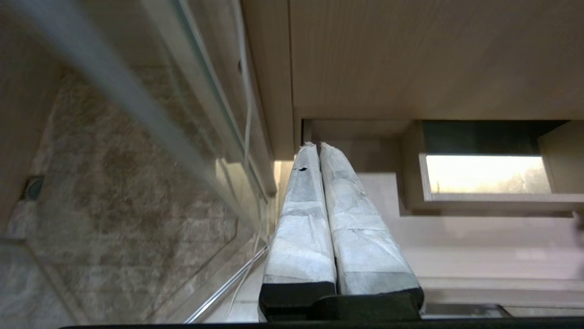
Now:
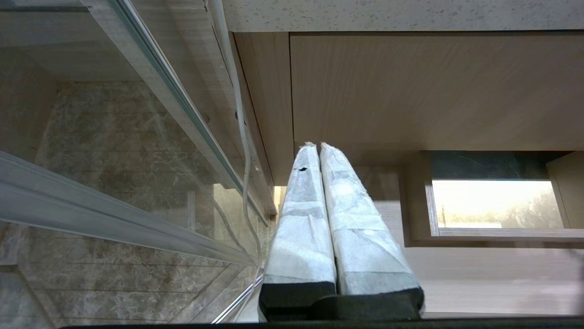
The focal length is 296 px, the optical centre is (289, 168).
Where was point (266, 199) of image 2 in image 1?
[267, 174]
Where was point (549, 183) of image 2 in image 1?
[540, 157]
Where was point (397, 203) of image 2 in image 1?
[392, 174]
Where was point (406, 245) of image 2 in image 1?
[401, 214]
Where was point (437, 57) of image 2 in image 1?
[424, 9]
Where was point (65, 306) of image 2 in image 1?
[71, 279]
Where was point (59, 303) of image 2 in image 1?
[66, 277]
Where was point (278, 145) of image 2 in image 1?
[278, 112]
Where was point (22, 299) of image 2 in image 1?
[30, 273]
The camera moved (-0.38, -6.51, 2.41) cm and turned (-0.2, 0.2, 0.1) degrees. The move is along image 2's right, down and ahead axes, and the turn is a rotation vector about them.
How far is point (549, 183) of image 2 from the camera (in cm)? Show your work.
Match in image 1: (540, 157)
Lens distortion: too large to triangulate
Estimated depth ≈ 66.3 cm
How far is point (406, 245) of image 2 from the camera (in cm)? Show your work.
Match in image 1: (401, 214)
Lens distortion: small
Without the rotation = (401, 214) rotated by (0.2, -0.2, -0.1) degrees = (400, 213)
Disparity in y = 213 - 245 = -32 px
Pixels from centre = 213 - 168 = 45 px
Depth = (focal length × move down - pixels from centre × move ahead) / disparity = (296 × (-6.51) - 45 × 2.41) / (-32) = (-1926.96 - 108.45) / (-32) = -2035.41 / (-32) = 63.6 cm
